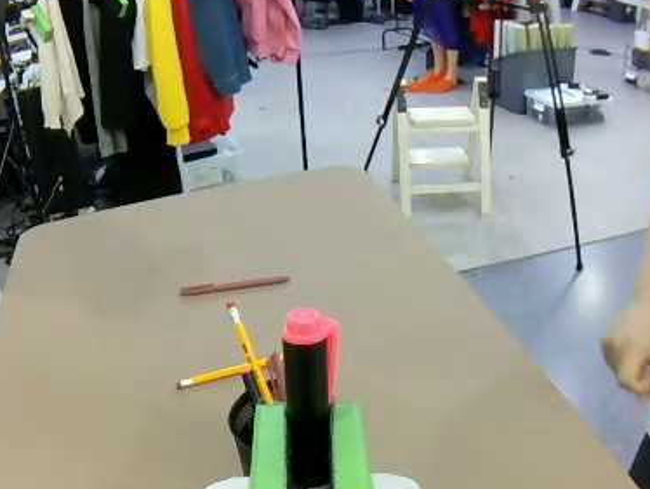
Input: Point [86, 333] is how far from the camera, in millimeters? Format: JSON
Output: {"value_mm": 732}
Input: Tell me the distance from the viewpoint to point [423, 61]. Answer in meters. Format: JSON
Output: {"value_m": 5.32}
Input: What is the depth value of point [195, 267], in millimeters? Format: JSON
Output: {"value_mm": 853}
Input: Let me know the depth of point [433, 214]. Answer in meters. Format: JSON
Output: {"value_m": 2.97}
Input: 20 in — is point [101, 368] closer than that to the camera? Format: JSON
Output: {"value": false}
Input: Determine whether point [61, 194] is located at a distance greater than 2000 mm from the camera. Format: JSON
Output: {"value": true}
